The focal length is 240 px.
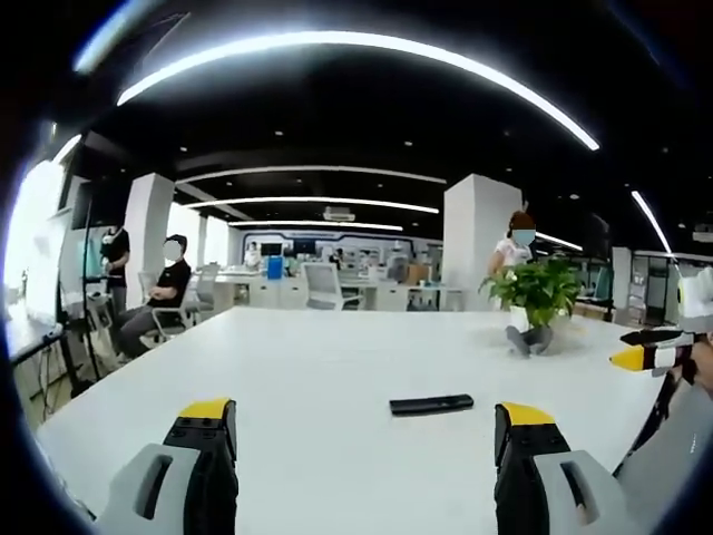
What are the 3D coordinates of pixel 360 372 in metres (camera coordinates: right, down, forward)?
(-0.021, 0.188, 0.507)

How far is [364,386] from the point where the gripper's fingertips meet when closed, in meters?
0.350

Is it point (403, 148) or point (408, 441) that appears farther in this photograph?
point (403, 148)

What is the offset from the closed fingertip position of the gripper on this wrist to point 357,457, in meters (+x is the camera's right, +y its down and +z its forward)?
(-0.013, 0.163, 0.120)

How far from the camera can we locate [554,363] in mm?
499

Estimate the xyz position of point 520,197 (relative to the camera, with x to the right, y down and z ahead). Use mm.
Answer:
(2310, -1396, 2876)

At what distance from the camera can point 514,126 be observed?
1692 mm

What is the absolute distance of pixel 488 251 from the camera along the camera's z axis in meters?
2.934

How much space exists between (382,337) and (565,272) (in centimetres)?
68.9

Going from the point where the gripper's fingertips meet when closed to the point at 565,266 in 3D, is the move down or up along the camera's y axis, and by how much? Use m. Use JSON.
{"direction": "up", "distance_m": 0.127}

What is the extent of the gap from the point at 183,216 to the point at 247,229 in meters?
1.632

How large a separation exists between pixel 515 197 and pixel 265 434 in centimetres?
384.6

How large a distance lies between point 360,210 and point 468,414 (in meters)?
5.036

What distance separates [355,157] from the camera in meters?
2.904

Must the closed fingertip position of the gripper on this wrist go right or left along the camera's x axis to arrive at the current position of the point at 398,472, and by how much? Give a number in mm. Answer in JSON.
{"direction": "right", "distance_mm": 37}

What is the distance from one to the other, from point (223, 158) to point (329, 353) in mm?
3375

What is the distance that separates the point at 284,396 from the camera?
378mm

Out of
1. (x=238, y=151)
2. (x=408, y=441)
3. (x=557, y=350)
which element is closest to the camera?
(x=408, y=441)

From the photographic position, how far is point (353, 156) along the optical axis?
2.865 meters

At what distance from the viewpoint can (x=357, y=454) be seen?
25.1 centimetres

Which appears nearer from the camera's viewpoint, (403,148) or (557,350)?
(557,350)

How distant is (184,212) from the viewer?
12.307 ft

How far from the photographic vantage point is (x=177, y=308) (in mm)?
1454

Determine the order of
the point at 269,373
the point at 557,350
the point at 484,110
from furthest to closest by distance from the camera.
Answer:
the point at 484,110
the point at 557,350
the point at 269,373

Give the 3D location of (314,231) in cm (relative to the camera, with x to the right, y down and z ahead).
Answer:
(-119.0, -125.3, 492.0)

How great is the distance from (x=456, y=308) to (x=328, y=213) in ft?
10.509

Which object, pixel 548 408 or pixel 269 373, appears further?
pixel 269 373
